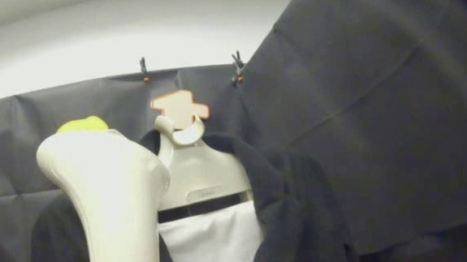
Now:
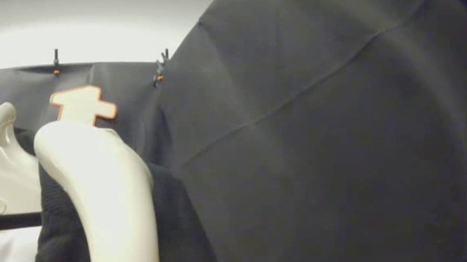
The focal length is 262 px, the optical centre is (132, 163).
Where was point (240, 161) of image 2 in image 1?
[330, 147]
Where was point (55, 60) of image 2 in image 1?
[143, 68]
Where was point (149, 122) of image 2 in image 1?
[236, 118]
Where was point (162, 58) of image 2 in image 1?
[235, 60]
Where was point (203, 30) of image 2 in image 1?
[279, 36]
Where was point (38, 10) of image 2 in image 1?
[102, 21]
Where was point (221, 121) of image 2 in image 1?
[309, 115]
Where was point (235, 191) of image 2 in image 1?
[328, 173]
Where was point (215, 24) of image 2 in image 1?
[290, 31]
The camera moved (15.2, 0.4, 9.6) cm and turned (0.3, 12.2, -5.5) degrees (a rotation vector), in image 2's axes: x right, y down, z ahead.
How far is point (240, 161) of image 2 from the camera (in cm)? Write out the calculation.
In image 1: (330, 147)
Lens distortion: too large to triangulate
Depth: about 49.9 cm
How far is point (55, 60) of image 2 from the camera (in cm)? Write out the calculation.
In image 1: (143, 68)
Lens distortion: too large to triangulate
Depth: about 83.9 cm
